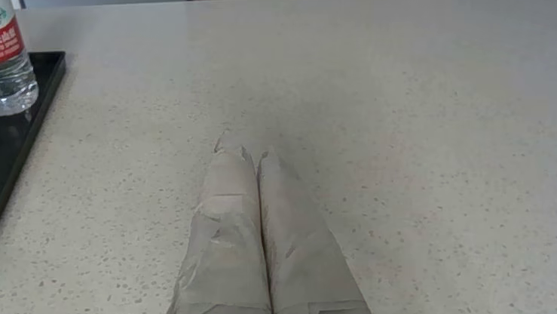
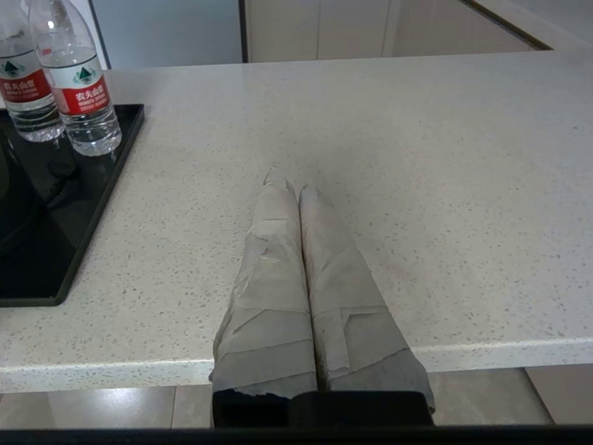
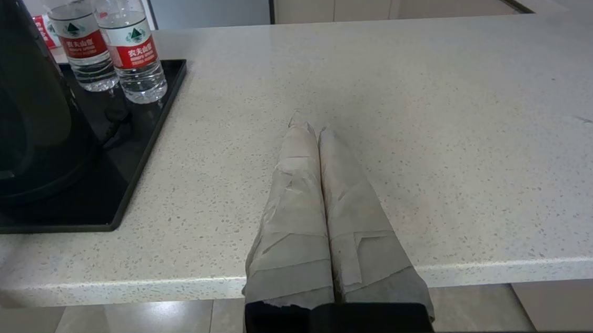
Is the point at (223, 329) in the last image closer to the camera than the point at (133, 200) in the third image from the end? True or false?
false

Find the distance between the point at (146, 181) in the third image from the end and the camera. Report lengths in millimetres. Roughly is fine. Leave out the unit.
396

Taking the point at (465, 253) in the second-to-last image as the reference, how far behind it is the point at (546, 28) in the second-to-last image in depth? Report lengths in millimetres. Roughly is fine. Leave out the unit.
487

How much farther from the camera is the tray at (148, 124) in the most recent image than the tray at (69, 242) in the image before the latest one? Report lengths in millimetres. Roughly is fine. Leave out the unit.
82

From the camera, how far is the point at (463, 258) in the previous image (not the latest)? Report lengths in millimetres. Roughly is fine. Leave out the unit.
361

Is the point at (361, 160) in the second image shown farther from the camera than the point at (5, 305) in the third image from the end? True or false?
true

